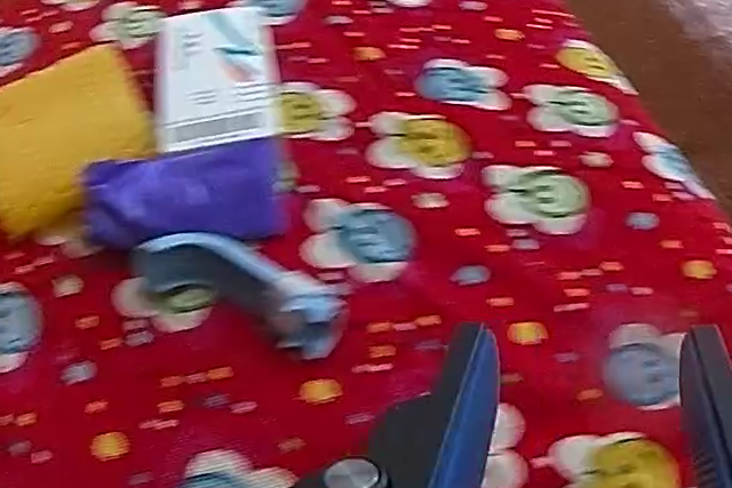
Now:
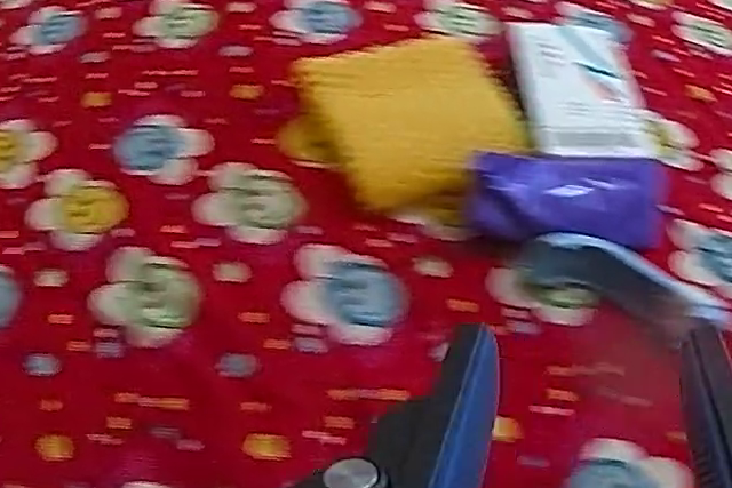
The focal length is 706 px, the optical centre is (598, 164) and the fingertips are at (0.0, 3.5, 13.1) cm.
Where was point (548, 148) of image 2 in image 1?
[165, 146]
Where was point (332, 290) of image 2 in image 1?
out of view
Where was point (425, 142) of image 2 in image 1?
[59, 161]
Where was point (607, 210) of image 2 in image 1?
[215, 202]
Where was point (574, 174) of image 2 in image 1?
[182, 169]
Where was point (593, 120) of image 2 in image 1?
[219, 106]
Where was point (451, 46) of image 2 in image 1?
[103, 55]
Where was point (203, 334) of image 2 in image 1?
out of view
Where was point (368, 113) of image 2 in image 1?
[15, 141]
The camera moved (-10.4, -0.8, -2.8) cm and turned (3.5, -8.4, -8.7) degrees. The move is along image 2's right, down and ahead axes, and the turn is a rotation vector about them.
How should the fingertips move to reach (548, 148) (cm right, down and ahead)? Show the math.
Same point in image 1: (165, 146)
Lens distortion: too large to triangulate
Estimated depth ≈ 27.7 cm
Right of the camera = (x - centre x) * depth / focal length = (548 - 598) * 27.7 / 706 = -2.0 cm
Down from the camera = (y - centre y) * depth / focal length = (148 - 164) * 27.7 / 706 = -0.6 cm
Offset = (right, down, depth) - fingertips = (-2.0, -0.6, 27.7) - (0.0, 3.5, 13.1) = (-2.0, -4.1, 14.6) cm
Is that point where the fingertips would close? no
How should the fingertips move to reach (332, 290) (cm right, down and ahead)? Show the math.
Same point in image 1: out of view, so can't triangulate
Estimated depth ≈ 22.7 cm
Right of the camera ≈ -9.1 cm
Down from the camera ≈ 4.3 cm
Offset = (right, down, depth) - fingertips = (-9.1, 4.3, 22.7) - (0.0, 3.5, 13.1) = (-9.1, 0.8, 9.6) cm
Is that point where the fingertips would close? no
